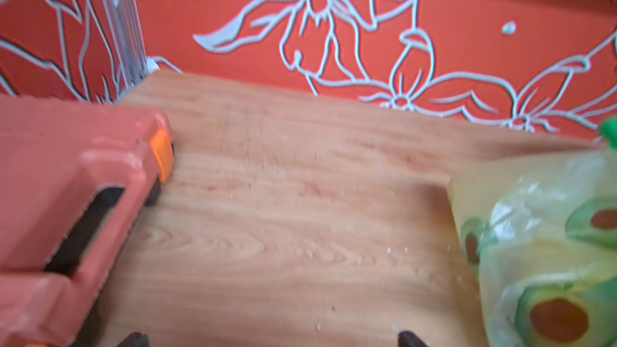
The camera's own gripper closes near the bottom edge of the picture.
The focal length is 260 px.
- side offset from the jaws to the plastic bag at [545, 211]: 0.189 metres to the right
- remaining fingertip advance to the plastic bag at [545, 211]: 0.092 metres
